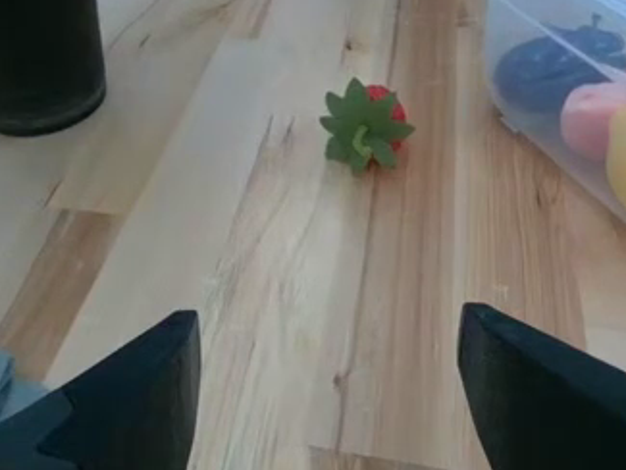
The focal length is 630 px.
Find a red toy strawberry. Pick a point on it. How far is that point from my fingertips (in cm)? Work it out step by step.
Where the fingertips would meet: at (326, 335), depth ≈ 11.0 cm
Red toy strawberry: at (366, 124), depth ≈ 25.8 cm
Forward = object depth - fingertip depth = 25.8 - 11.0 = 14.8 cm
Right of the fingertips ≈ 3.1 cm
Down from the fingertips ≈ -6.1 cm
Distance = √(forward² + right² + down²) = √(14.8² + 3.1² + (-6.1)²) = 16.3 cm
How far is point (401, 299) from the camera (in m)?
0.22
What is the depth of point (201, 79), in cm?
33.1
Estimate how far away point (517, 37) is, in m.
0.25
